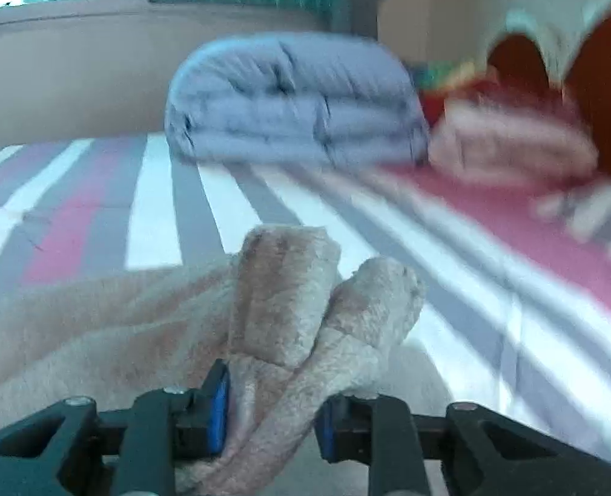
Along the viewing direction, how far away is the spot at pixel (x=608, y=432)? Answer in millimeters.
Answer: It's 238 mm away.
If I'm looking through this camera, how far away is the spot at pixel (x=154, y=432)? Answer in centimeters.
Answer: The spot at pixel (x=154, y=432) sits about 8.0 cm away.
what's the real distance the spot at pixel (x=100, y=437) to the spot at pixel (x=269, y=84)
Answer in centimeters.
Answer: I get 81.9 cm.
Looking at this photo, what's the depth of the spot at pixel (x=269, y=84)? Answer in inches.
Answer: The camera is 32.4 in from the spot at pixel (x=269, y=84).
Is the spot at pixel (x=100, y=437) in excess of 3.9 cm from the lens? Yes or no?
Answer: yes
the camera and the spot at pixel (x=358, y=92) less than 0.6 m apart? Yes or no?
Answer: no
